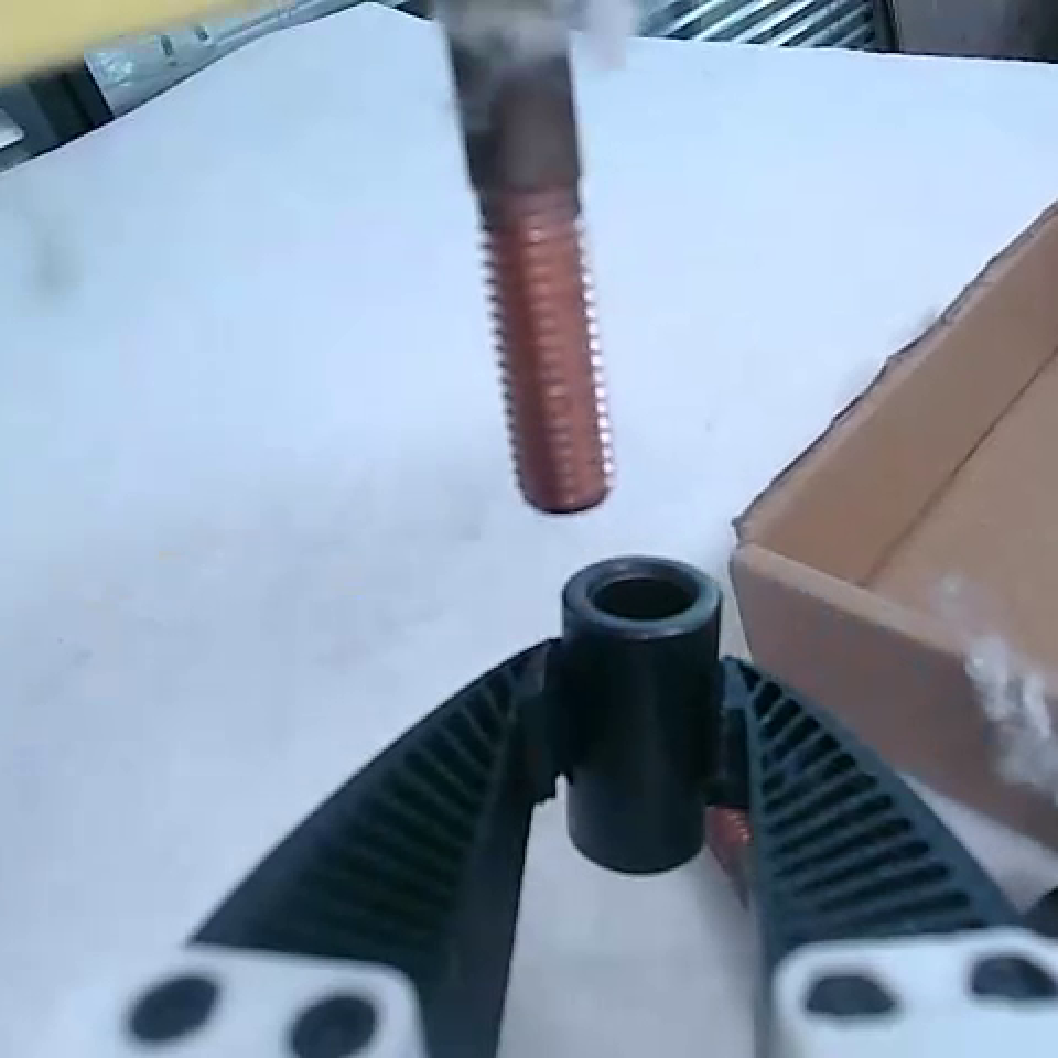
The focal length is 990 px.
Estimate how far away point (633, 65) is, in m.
0.457
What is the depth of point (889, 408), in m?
0.189
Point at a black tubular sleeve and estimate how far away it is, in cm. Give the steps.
Location: (642, 759)
Opposite edges: (641, 556), (641, 873)
Size in the image = 873 - 556 = 317 px
Actual size ~ 4.0 cm
Depth = focal length * actual size / size in the image = 990 * 4.0 / 317 = 12.5 cm
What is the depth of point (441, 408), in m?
0.286
